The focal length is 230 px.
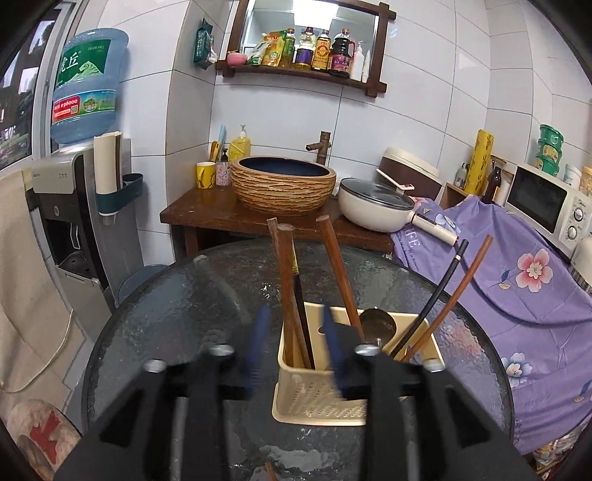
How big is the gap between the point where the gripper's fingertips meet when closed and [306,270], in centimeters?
38.8

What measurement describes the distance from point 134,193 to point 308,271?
1.947 feet

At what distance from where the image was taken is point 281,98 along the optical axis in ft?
2.86

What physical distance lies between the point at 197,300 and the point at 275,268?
189 millimetres

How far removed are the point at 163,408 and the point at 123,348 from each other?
0.32m

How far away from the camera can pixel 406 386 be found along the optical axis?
0.06 meters

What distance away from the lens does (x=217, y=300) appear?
39.2 centimetres

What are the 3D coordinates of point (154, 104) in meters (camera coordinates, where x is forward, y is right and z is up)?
(0.524, -0.462, 0.474)

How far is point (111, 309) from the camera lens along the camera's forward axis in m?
0.60

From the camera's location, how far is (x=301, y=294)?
0.618ft

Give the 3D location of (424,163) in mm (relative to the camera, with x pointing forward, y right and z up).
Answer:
(828, 566, 375)

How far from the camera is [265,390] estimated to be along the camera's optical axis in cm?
26.1

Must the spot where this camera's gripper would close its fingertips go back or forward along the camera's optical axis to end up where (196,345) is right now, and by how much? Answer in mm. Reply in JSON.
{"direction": "forward", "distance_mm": 171}

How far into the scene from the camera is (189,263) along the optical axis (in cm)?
46.5

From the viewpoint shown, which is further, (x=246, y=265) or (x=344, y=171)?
(x=344, y=171)

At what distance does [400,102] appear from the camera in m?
0.85

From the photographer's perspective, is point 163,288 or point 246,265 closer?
point 163,288

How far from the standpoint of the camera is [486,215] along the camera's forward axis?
0.72m

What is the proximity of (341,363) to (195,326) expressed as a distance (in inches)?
12.74

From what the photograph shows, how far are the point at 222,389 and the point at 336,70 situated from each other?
102.2 cm

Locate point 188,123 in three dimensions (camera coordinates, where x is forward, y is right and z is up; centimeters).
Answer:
(71.0, -41.6, 48.4)

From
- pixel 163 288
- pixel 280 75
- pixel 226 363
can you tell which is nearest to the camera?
pixel 226 363

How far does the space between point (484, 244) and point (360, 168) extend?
97.3 cm

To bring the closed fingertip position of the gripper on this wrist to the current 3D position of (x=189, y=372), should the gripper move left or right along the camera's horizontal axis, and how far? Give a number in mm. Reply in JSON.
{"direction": "left", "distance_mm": 37}

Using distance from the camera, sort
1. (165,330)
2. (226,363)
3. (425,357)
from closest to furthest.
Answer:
(226,363) → (425,357) → (165,330)

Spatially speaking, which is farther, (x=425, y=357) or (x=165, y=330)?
(x=165, y=330)

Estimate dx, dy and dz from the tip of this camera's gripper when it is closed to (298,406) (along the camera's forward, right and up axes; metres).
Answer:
(0.057, 0.003, -0.121)
